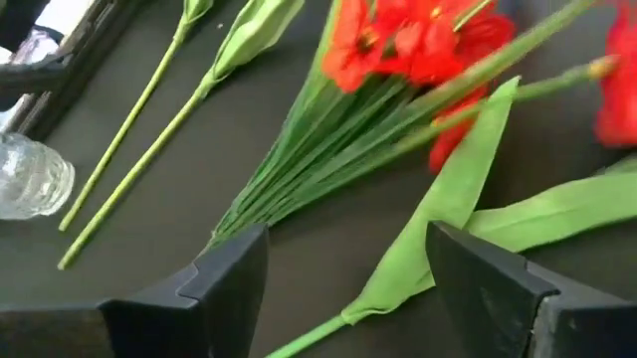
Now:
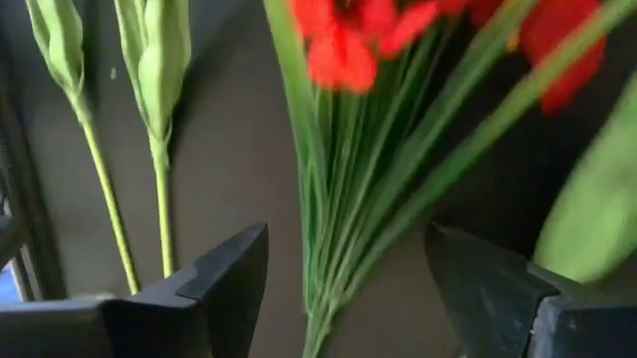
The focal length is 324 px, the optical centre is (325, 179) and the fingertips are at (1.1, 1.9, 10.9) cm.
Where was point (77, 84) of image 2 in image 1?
[193, 16]
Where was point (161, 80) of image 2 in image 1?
[246, 42]
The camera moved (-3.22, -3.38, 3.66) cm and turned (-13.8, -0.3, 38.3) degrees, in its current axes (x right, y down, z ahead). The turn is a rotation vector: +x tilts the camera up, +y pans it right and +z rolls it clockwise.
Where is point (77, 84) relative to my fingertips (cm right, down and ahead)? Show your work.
In image 1: (193, 16)
Lens distortion: small
Corrected for the turn = (193, 16) rotated by (13.8, 0.3, -38.3) degrees = (71, 51)
Shift in y = 51 - 84 = -33 px
Pixels from centre = 51 - 179 = -128 px
Depth = (focal length * move down - pixels from centre * move ahead) / shift = (324 * (-3.38) - (-128) * 3.66) / (-33) = (-1095.12 - (-468.48)) / (-33) = -626.64 / (-33) = 19.0 cm
Right of the camera ≈ -14.7 cm
Down from the camera ≈ -5.7 cm
Offset = (right, down, depth) - fingertips = (-14.7, -5.7, 19.0) - (1.1, 1.9, 10.9) = (-15.8, -7.6, 8.1) cm
Between the fingers? no
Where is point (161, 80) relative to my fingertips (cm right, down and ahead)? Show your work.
In image 1: (246, 42)
Lens distortion: small
Corrected for the turn = (246, 42) rotated by (13.8, 0.3, -38.3) degrees = (136, 37)
Shift in y = 37 - 80 = -43 px
Pixels from centre = 37 - 179 = -142 px
Depth = (focal length * move down - pixels from centre * move ahead) / shift = (324 * (-3.38) - (-142) * 3.66) / (-43) = (-1095.12 - (-519.72)) / (-43) = -575.4 / (-43) = 13.4 cm
Right of the camera = (x - centre x) * depth / focal length = (161 - 325) * 13.4 / 324 = -6.8 cm
Down from the camera = (y - centre y) * depth / focal length = (80 - 179) * 13.4 / 324 = -4.1 cm
Offset = (right, down, depth) - fingertips = (-6.8, -4.1, 13.4) - (1.1, 1.9, 10.9) = (-7.9, -6.0, 2.5) cm
Between the fingers? no
